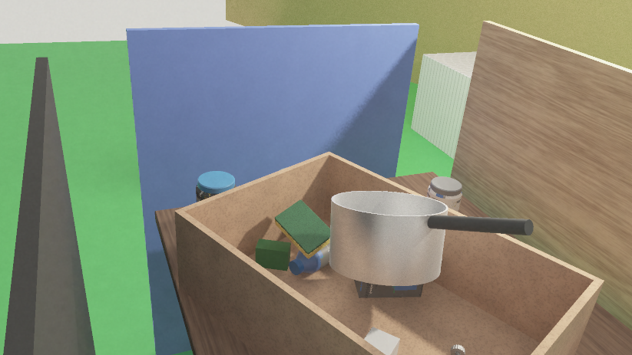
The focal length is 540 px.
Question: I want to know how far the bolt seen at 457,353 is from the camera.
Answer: 902 millimeters.

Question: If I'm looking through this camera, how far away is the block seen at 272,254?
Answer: 1076 millimeters.

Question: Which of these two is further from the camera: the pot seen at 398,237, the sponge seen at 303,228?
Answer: The sponge.

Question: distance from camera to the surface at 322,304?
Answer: 1012 millimeters.

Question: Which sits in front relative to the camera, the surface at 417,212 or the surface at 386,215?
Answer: The surface at 386,215.

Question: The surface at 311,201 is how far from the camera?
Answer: 1215 millimeters.

